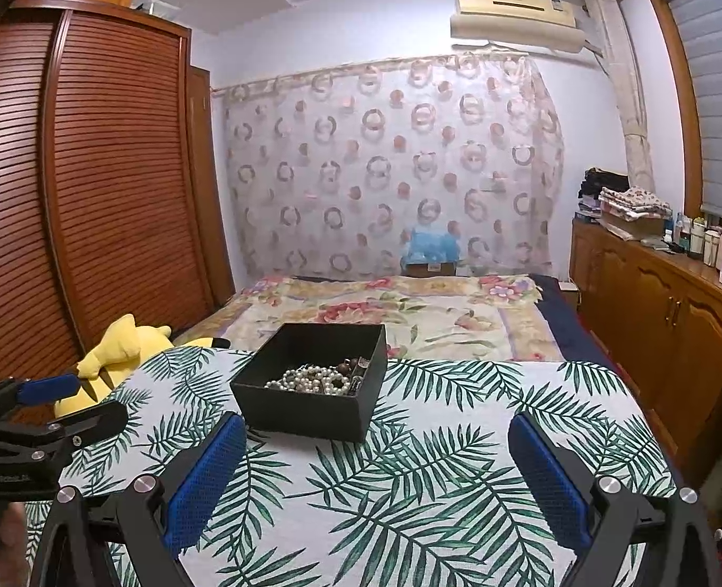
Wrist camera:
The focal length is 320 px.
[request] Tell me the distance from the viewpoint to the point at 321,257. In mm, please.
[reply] Depth: 2279 millimeters.
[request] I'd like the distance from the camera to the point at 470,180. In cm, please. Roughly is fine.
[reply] That's 191 centimeters.
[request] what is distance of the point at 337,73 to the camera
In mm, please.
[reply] I'd say 1815 millimeters.
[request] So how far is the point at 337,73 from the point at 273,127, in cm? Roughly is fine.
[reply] Estimated: 58 centimeters.
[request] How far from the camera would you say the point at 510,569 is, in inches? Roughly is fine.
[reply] Roughly 5 inches.
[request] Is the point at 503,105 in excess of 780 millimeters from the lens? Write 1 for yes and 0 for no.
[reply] 1
